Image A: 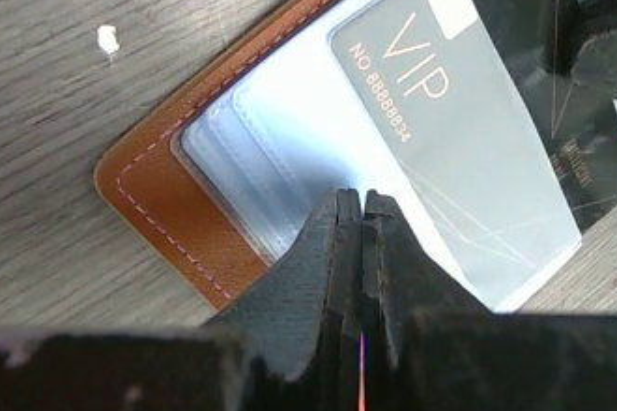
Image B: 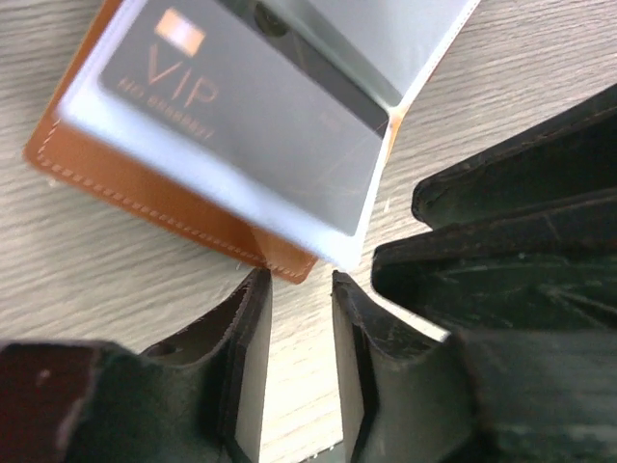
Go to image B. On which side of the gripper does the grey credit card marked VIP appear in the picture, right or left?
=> left
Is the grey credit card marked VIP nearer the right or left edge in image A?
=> right
